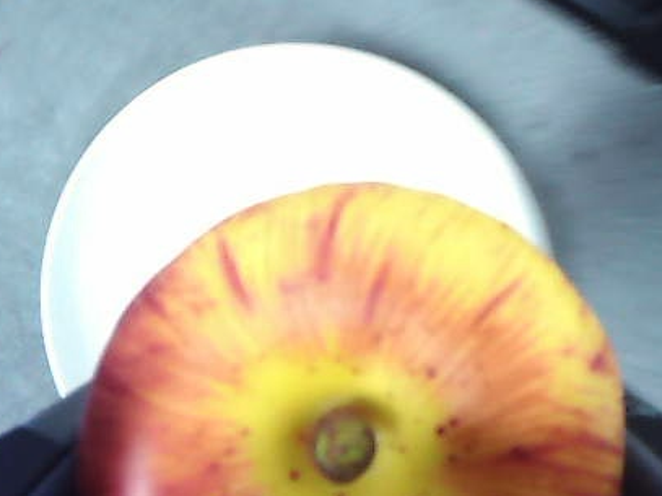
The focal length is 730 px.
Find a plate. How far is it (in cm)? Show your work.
Pixel: (275, 153)
Edges: (44, 253), (484, 122)
Size in pixels = sqrt((484 - 44)^2 + (253 - 122)^2) = 459 px
Real size ≈ 18.6 cm
Depth = focal length * real size / size in pixels = 730 * 18.6 / 459 = 29.6 cm
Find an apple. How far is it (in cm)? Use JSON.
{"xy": [355, 407], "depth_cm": 8.7}
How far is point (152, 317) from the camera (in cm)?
9.0
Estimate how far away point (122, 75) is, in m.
0.327
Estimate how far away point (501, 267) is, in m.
0.091
